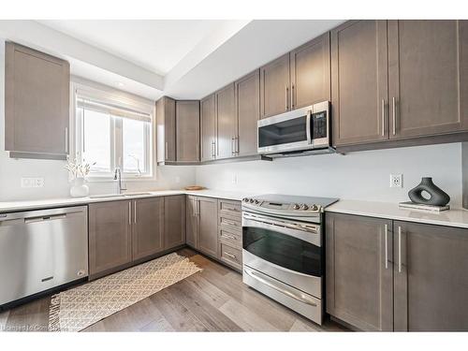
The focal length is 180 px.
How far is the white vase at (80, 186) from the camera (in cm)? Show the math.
Edges: (79, 177), (79, 197)
True size ~ 24.5 cm
Apparent size = 197 - 177 = 20 px
Distance = focal length * true size / apparent size = 180 * 24.5 / 20 = 220.5 cm
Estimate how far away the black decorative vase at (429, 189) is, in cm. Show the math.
Edges: (408, 196), (449, 196)
True size ~ 29.6 cm
Apparent size = 449 - 408 = 41 px
Distance = focal length * true size / apparent size = 180 * 29.6 / 41 = 130.0 cm
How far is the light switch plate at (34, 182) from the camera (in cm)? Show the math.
Edges: (20, 182), (44, 182)
True size ~ 26.5 cm
Apparent size = 44 - 20 = 24 px
Distance = focal length * true size / apparent size = 180 * 26.5 / 24 = 198.8 cm
